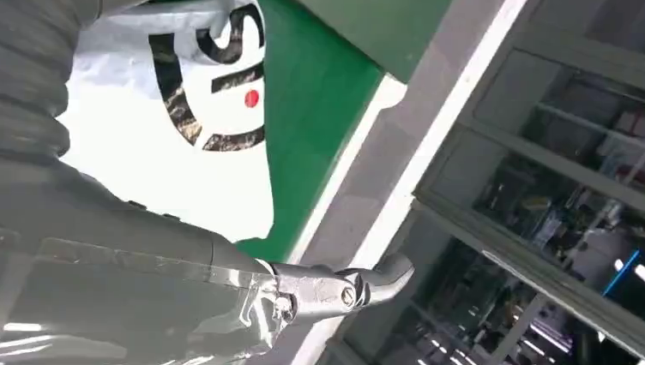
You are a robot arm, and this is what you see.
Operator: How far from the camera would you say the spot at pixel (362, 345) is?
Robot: roughly 304 centimeters
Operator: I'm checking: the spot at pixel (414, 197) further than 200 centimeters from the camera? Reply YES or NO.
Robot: YES
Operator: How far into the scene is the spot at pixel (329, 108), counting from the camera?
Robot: roughly 60 centimeters
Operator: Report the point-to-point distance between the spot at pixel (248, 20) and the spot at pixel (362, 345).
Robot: roughly 310 centimeters
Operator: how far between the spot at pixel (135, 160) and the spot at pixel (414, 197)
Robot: roughly 260 centimeters
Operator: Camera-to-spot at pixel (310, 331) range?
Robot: roughly 277 centimeters
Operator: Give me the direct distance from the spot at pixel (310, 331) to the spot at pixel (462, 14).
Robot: roughly 234 centimeters
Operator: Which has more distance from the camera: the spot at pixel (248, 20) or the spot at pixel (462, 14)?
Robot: the spot at pixel (462, 14)
